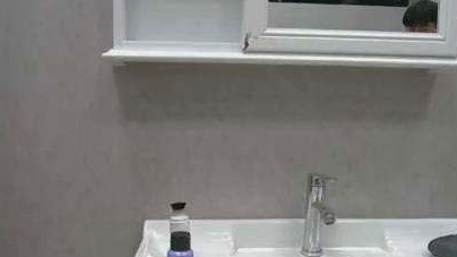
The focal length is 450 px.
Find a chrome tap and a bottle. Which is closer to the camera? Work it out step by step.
Chrome tap: at (317, 210), depth: about 101.8 cm
Bottle: at (179, 254), depth: about 73.7 cm
Depths: 73.7 < 101.8
Answer: bottle
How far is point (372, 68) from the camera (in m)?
1.08
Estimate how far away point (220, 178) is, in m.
1.08
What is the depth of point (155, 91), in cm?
105.0
